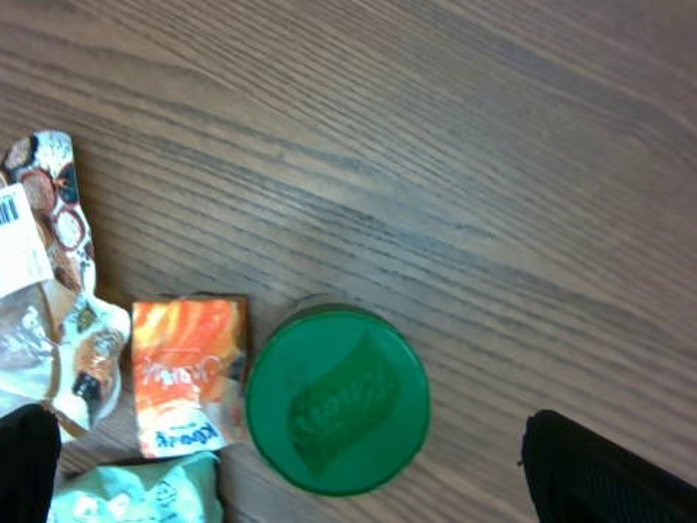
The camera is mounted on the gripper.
farther object (the spot at column 312, row 419 | the spot at column 657, row 266): The spot at column 657, row 266
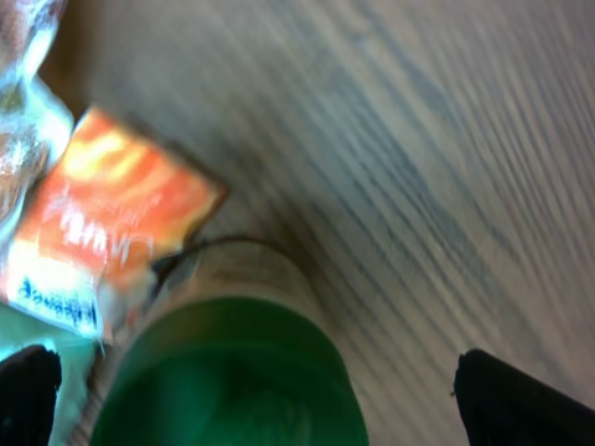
farther object (the spot at column 6, row 226 | the spot at column 251, row 321): The spot at column 6, row 226
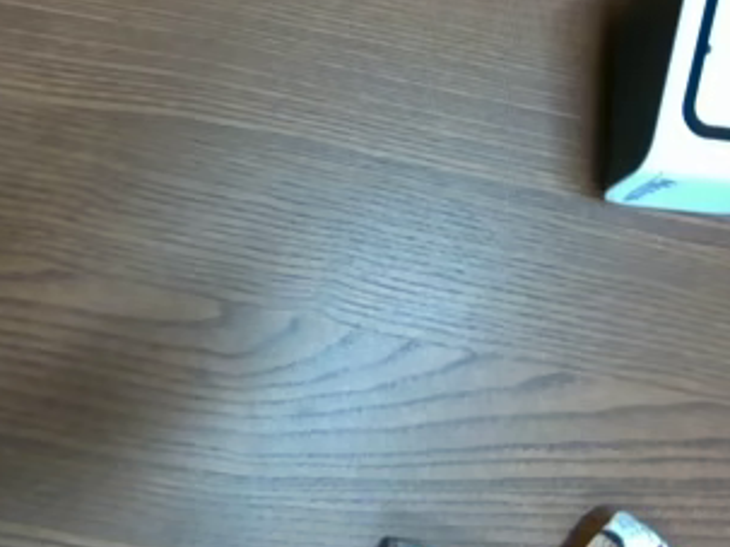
farther object (the spot at column 601, row 413 | the spot at column 87, row 439): The spot at column 601, row 413
